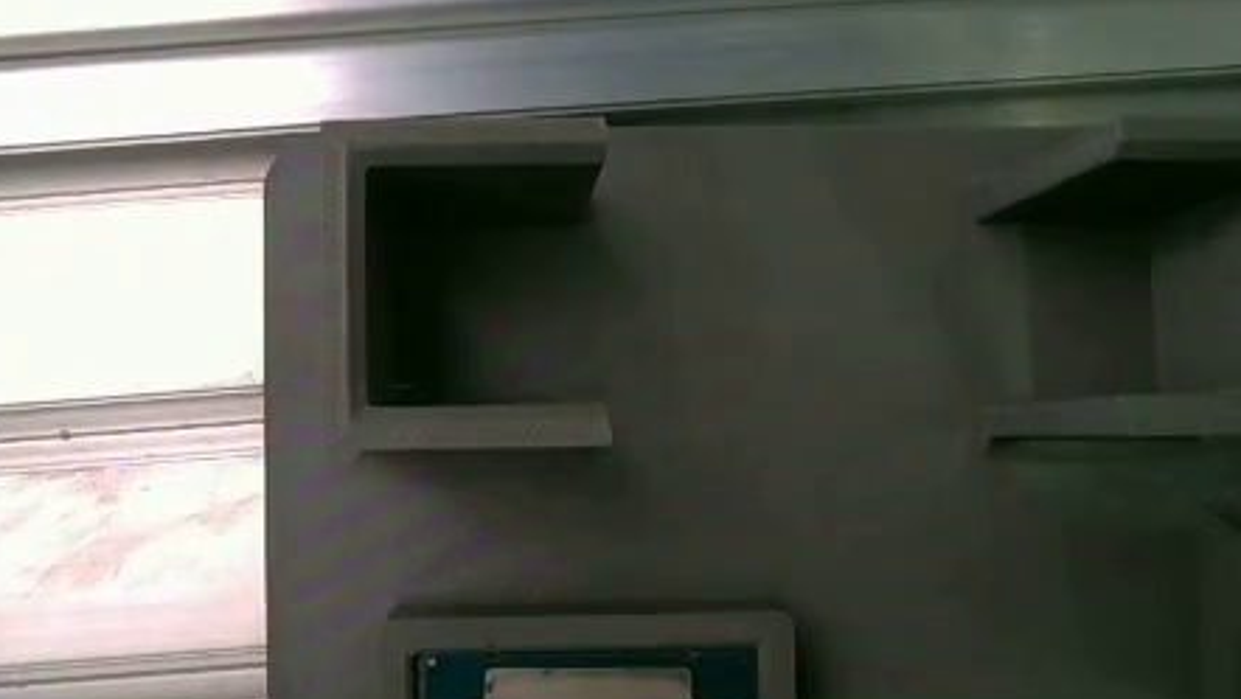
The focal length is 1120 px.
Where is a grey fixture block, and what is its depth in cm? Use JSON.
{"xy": [1205, 259], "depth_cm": 15.5}
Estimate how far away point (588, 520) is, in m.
0.17
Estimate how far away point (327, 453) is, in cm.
16.6
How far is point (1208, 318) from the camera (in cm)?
15.5
